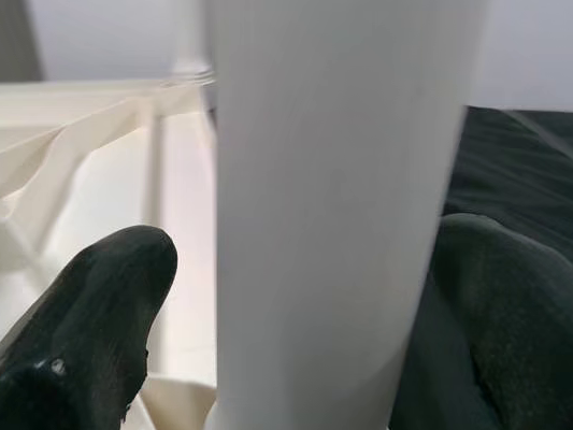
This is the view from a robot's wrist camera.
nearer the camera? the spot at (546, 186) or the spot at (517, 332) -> spot at (517, 332)
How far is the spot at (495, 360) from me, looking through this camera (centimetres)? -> 7.3
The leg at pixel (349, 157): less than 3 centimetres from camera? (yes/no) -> No
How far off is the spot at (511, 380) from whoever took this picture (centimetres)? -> 7.0
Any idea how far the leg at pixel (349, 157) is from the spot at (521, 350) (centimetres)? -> 4.0
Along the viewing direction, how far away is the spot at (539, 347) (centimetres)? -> 6.6
